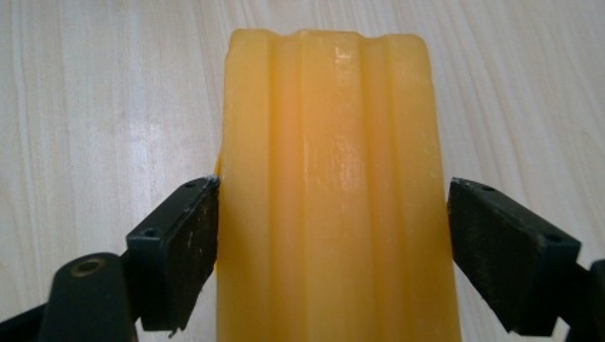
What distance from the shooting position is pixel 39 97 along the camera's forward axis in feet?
0.606

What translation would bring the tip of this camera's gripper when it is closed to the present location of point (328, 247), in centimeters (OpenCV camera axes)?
(-0.2, 1.4, -2.9)

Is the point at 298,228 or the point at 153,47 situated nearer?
the point at 298,228

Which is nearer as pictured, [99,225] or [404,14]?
[99,225]

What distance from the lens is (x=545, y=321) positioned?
6.7 centimetres

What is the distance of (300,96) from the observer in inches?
4.47

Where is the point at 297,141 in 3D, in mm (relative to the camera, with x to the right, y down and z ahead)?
(-2, -10, 110)

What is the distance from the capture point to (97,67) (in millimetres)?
191

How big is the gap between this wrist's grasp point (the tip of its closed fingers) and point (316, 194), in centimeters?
2.6

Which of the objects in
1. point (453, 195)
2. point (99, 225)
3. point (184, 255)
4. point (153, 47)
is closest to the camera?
point (184, 255)

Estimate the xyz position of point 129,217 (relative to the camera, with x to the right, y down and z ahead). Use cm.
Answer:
(-9.8, 2.6, 17.5)

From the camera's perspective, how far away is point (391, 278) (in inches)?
3.30

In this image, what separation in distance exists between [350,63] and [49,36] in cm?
19.7

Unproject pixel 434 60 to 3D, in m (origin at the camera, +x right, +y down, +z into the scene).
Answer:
(0.088, -0.074, 0.206)

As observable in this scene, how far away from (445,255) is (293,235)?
0.043 meters

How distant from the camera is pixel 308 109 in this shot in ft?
0.367

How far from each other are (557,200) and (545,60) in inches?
3.80

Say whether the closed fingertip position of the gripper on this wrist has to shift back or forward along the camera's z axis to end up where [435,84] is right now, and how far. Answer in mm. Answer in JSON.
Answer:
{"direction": "forward", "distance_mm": 90}

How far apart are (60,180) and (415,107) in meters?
0.193

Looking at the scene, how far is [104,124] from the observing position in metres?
0.184

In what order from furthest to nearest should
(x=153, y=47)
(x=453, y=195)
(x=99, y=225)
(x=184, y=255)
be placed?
(x=153, y=47) > (x=99, y=225) > (x=453, y=195) > (x=184, y=255)

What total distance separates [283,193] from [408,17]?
184 mm

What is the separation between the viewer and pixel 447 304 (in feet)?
0.271

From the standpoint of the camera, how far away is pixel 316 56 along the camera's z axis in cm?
11.6

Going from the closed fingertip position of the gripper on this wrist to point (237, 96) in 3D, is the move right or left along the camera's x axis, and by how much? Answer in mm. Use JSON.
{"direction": "left", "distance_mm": 33}

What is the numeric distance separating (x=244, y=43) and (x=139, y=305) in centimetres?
9.5
